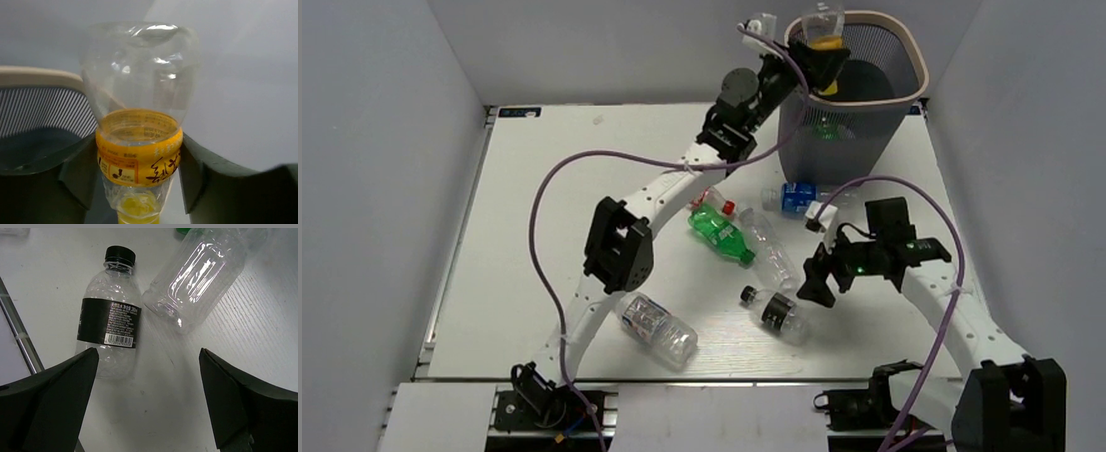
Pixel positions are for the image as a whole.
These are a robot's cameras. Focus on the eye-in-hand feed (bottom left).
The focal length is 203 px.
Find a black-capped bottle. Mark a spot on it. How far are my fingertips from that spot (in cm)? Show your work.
Where the fingertips would meet: pixel (148, 353), depth ≈ 14.9 cm
Black-capped bottle: pixel (111, 314), depth ≈ 18.8 cm
Ahead = object depth - fingertip depth = 18.8 - 14.9 = 3.9 cm
Right of the fingertips ≈ -3.6 cm
Down from the fingertips ≈ -3.2 cm
Total distance = sqrt(ahead^2 + right^2 + down^2) = sqrt(3.9^2 + (-3.6)^2 + (-3.2)^2) = 6.2 cm
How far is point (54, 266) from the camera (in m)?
0.258
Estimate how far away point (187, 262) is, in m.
0.186
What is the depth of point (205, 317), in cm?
22.2
